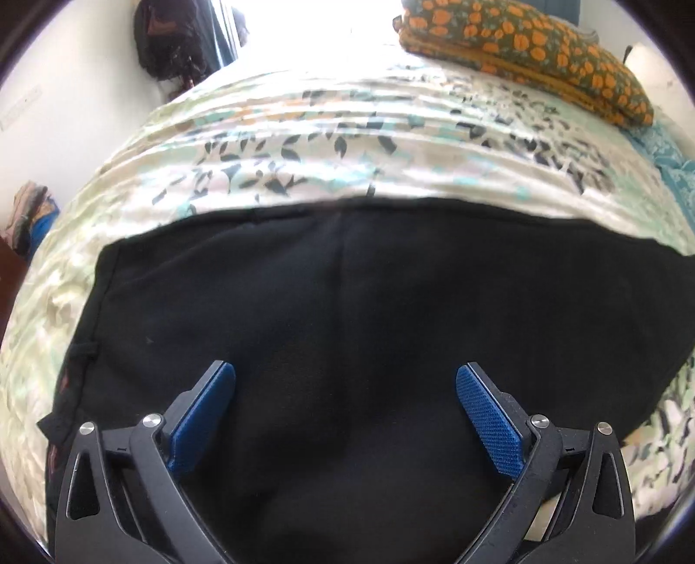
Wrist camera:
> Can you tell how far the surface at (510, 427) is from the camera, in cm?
6.4 centimeters
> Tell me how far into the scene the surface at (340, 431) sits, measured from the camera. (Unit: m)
0.101 meters
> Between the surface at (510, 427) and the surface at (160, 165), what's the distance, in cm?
41.8 centimeters
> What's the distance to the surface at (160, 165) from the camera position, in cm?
27.0 centimeters
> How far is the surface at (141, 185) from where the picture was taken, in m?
0.252 meters
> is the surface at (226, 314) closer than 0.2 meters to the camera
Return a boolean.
true
